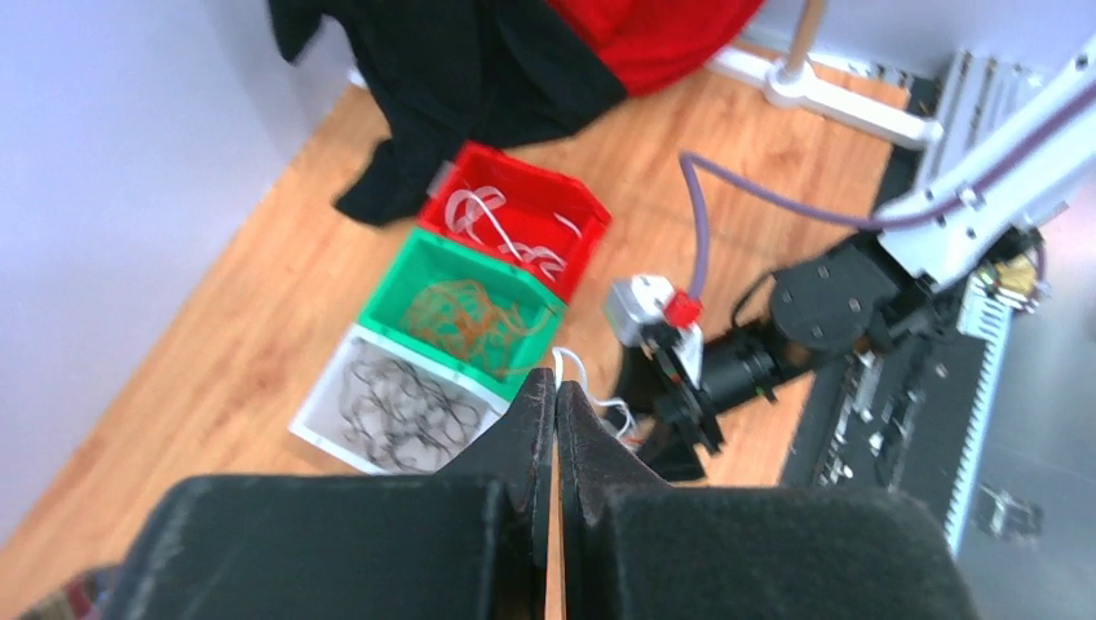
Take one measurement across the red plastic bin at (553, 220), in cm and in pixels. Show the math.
Physical span ≈ 18.2 cm
Edge pixels: (447, 176), (592, 252)
Span in pixels = √((592 - 447)² + (252 - 176)²) = 164 px
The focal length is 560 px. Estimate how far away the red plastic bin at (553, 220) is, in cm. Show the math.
Depth = focal length × physical span / span in pixels = 560 × 18.2 / 164 = 62.1 cm
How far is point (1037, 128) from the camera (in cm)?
29.4
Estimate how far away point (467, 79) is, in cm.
65.9
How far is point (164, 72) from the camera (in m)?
0.552
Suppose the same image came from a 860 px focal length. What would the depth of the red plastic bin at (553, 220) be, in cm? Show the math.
Depth = focal length × physical span / span in pixels = 860 × 18.2 / 164 = 95.4 cm
